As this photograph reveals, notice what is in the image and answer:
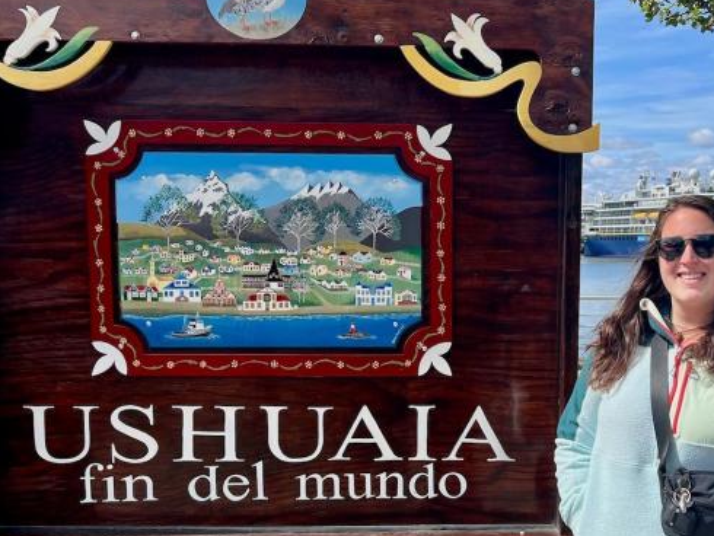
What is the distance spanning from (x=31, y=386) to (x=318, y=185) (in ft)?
3.75

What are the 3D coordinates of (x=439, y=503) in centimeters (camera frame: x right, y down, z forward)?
(27, 79, 331)

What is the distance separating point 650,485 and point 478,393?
38.7 inches

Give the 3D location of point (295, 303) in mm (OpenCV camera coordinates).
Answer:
(-199, 120, 3347)

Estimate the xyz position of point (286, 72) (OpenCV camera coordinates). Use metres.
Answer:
(-0.22, -0.62, 3.33)

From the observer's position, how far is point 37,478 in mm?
3389

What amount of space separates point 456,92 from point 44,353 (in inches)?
62.0

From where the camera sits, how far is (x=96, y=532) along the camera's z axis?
133 inches

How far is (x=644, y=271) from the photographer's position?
265 centimetres

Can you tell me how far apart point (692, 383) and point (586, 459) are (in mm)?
382

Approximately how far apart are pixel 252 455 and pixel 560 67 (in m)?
1.60

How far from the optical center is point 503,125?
331 cm

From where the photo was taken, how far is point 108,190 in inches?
132

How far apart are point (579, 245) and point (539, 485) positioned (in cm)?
82

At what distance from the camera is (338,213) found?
334cm

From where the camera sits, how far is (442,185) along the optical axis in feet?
10.8

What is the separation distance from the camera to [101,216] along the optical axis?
336 centimetres

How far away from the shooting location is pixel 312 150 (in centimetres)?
333
